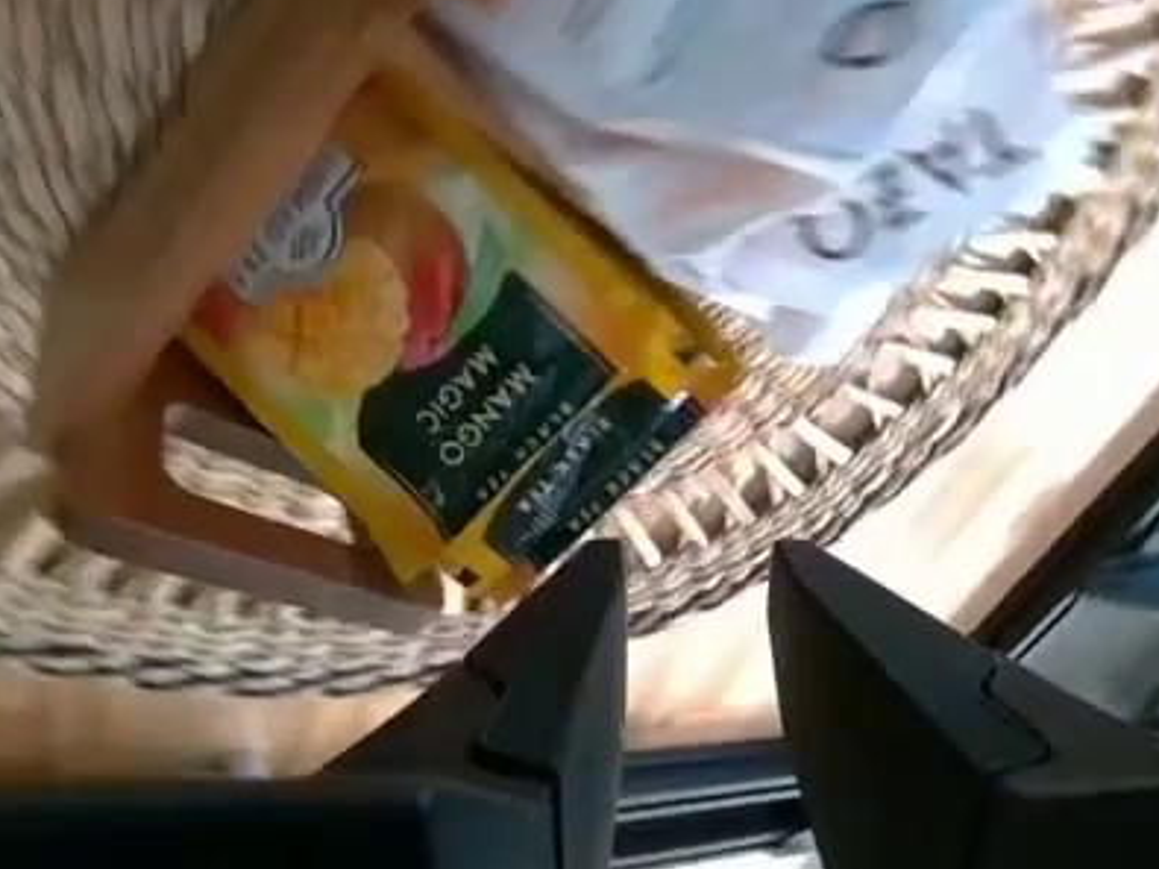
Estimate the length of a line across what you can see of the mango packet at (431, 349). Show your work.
Real size ≈ 7.1 cm
Edges: (270, 217), (615, 499)
Size in pixels = √((615 − 270)² + (499 − 217)²) = 446 px
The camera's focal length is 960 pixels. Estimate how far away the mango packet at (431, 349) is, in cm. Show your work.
Depth = focal length × real size / size in pixels = 960 × 7.1 / 446 = 15.3 cm
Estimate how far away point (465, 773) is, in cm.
5.8
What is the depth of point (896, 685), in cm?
7.1
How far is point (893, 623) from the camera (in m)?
0.082
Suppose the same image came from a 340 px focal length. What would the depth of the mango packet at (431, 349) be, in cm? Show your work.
Depth = focal length × real size / size in pixels = 340 × 7.1 / 446 = 5.4 cm
